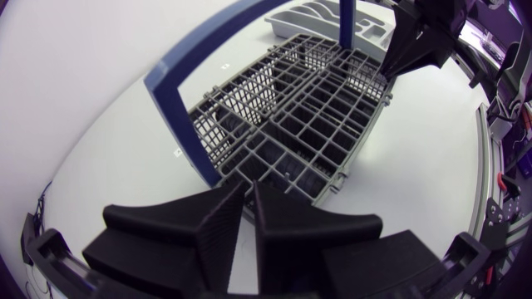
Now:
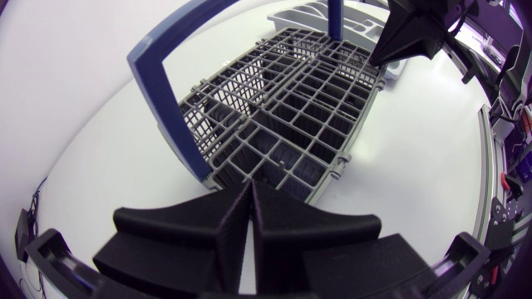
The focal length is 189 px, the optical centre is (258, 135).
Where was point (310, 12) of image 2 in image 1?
[307, 12]
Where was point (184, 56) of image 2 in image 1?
hidden
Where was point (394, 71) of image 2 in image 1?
hidden
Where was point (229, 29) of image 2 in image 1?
hidden
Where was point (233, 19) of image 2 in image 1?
hidden
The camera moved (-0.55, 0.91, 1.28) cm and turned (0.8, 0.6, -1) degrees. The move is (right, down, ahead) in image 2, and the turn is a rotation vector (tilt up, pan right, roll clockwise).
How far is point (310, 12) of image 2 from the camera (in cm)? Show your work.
Match in image 1: (307, 12)
Lens distortion: too large to triangulate
Estimated depth ≈ 46.6 cm
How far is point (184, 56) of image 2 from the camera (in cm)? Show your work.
Match in image 1: hidden, so can't triangulate
Estimated depth ≈ 48.3 cm
